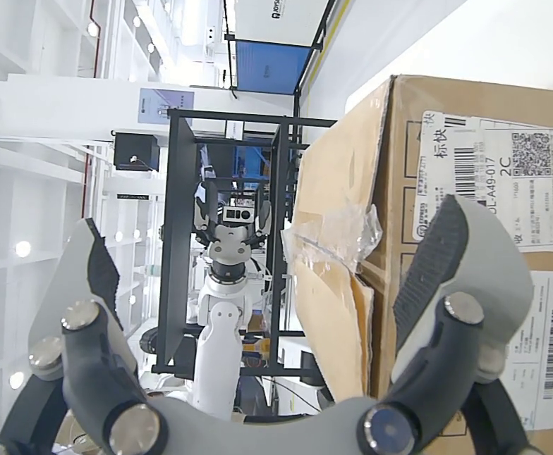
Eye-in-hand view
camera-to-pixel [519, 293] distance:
8 cm
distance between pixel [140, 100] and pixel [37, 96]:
107 cm
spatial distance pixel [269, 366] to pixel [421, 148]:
91 cm
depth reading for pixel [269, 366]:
101 cm
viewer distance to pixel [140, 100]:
364 cm
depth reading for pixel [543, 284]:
21 cm
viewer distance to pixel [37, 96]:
348 cm
